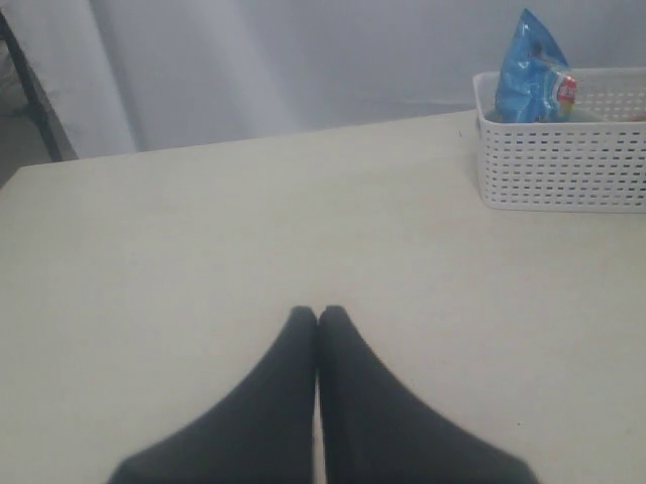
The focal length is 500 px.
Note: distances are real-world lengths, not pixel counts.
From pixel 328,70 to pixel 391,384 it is 718 mm.
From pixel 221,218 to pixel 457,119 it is 371 mm.
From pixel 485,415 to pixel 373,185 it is 310 mm.
